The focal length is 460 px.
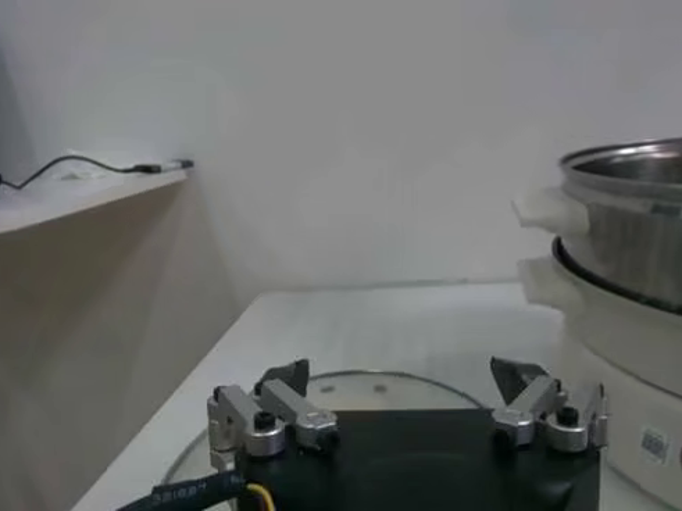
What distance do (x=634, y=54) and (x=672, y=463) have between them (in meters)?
0.523

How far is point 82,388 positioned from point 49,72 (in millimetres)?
560

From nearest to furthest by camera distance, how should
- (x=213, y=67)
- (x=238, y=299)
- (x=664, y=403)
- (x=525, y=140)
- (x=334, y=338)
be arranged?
1. (x=664, y=403)
2. (x=334, y=338)
3. (x=525, y=140)
4. (x=213, y=67)
5. (x=238, y=299)

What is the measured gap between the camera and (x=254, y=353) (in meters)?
0.570

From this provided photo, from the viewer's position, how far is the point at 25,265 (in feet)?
2.773

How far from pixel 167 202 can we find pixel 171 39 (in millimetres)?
243

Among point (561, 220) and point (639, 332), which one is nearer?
point (639, 332)

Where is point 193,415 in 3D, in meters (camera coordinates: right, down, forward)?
(-0.146, 0.160, 0.465)

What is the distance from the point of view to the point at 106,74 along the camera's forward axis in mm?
724

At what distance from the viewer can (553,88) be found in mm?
597

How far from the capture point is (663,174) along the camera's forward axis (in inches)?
15.99

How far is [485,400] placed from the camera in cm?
42.4

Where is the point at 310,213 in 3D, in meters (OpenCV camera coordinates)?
(-0.046, -0.066, 0.721)

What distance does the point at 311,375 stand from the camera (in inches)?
19.89

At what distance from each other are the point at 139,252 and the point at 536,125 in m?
0.661

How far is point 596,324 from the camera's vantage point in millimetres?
303

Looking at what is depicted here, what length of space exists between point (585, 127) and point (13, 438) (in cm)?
120.3

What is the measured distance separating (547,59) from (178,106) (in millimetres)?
538

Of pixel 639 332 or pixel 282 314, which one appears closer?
pixel 639 332

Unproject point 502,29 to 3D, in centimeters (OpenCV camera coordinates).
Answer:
(21.4, -29.9, 58.9)

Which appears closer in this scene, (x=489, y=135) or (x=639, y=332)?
(x=639, y=332)

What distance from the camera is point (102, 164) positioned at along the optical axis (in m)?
0.705

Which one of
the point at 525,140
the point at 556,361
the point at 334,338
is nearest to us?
the point at 556,361
